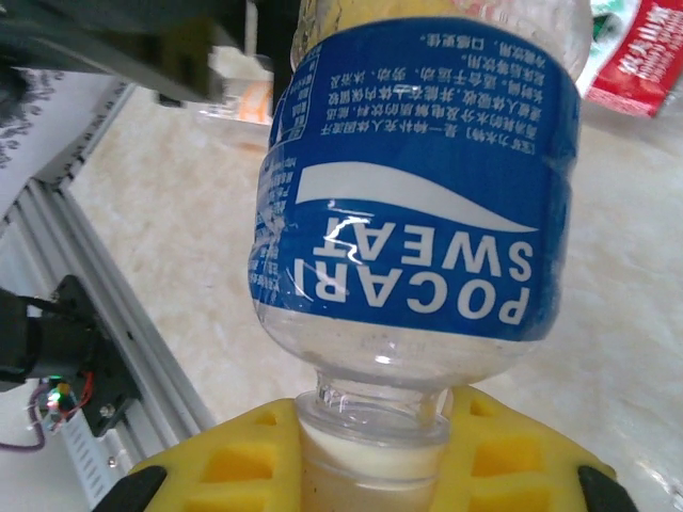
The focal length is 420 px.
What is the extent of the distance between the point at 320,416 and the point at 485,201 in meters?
0.050

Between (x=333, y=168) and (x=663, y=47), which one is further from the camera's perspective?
(x=663, y=47)

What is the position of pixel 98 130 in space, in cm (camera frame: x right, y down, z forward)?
(-34.1, -18.2, 58.4)

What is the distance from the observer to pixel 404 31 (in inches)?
2.86

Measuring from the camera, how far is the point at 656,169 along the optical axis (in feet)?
0.867

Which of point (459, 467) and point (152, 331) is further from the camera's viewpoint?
point (152, 331)

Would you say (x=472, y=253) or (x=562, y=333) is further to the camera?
(x=562, y=333)

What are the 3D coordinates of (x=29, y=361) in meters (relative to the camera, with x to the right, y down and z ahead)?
(-0.295, 0.095, 0.392)

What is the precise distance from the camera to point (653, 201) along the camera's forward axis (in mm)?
261

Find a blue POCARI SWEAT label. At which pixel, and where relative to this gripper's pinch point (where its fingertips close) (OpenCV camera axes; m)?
(416,203), offset (0.011, -0.045, -0.026)

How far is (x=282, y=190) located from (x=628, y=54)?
0.835ft

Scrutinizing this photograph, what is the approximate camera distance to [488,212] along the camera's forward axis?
0.070 metres

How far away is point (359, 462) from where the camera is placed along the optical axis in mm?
75

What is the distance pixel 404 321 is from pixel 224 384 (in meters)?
0.348

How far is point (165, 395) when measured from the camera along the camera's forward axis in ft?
1.339

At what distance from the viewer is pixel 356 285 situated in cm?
6.9

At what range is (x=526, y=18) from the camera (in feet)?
0.250

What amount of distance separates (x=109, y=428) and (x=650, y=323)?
0.480 m
